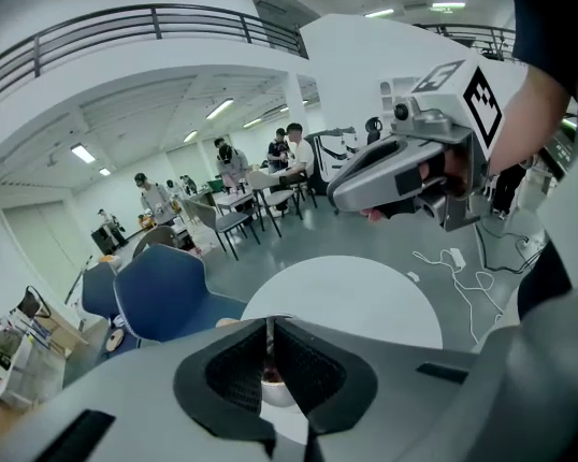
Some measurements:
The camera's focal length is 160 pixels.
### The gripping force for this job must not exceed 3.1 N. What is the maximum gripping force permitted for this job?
3.1 N

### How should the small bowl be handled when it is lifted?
Grip gently and keep level

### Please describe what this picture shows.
A wide-angle view from a gripper shows a round white table with a small bowl, blue chairs, another hand-held gripper and several people working in a large white room.

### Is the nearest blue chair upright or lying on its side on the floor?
Upright

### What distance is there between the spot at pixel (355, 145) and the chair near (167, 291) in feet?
14

